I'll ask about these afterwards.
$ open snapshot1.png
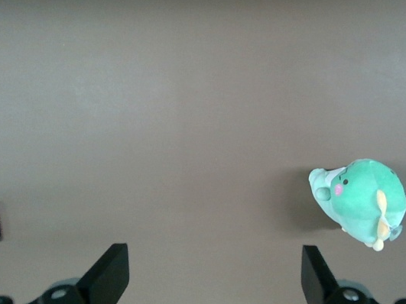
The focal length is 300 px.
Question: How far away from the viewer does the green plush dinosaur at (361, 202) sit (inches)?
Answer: 16.2

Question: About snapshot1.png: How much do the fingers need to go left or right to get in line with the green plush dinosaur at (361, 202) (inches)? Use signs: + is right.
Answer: +7.3

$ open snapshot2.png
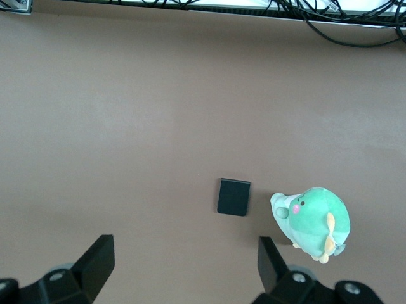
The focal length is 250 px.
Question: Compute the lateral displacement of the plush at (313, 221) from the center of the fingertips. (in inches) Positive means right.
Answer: +8.0

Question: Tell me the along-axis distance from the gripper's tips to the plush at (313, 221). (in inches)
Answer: 9.8

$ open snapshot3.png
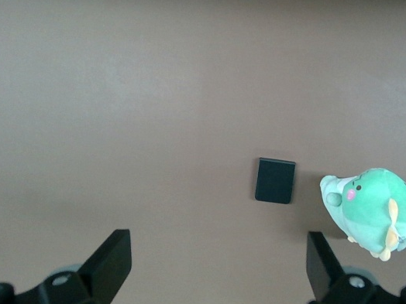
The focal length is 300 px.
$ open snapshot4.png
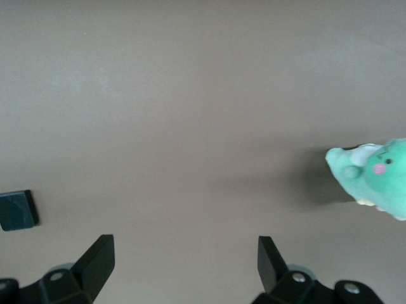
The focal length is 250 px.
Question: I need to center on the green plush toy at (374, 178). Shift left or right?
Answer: right

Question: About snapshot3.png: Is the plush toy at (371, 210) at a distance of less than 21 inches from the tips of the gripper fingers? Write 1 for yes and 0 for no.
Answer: 1

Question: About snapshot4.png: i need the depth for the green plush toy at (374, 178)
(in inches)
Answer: 15.0

